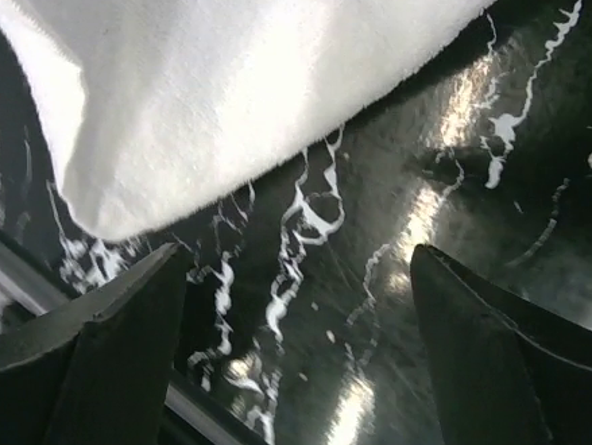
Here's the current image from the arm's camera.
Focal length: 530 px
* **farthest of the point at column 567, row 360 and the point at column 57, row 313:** the point at column 57, row 313
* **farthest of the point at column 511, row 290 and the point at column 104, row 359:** the point at column 511, row 290
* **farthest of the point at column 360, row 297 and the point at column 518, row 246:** the point at column 360, row 297
